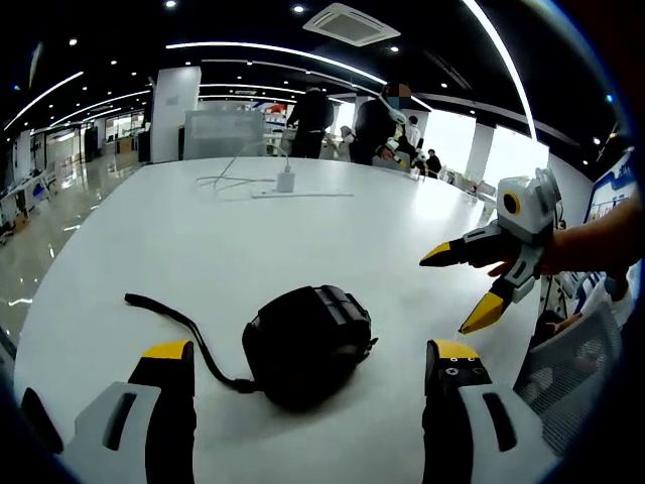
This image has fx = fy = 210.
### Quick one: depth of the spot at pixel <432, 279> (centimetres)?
30.9 cm from the camera.

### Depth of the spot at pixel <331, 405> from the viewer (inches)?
Roughly 5.4 in from the viewpoint.

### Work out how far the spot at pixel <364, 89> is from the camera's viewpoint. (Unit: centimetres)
451.4 cm, roughly.

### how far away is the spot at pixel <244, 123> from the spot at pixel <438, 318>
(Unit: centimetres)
Roughly 117.9 cm.

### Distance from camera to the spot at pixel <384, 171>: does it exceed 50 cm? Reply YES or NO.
YES

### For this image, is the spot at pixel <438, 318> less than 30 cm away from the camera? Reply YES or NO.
YES

